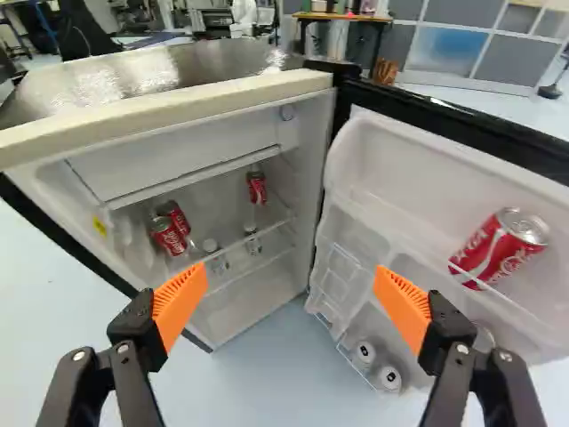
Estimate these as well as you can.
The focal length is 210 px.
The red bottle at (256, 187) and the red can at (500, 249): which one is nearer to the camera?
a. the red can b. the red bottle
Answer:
a
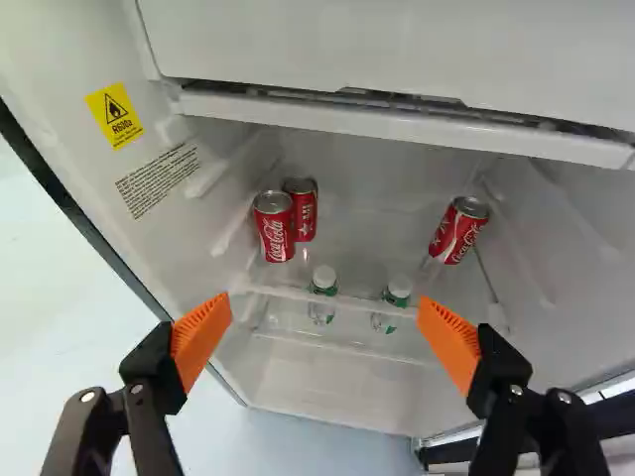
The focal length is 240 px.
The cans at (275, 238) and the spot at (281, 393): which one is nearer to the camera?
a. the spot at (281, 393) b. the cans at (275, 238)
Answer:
b
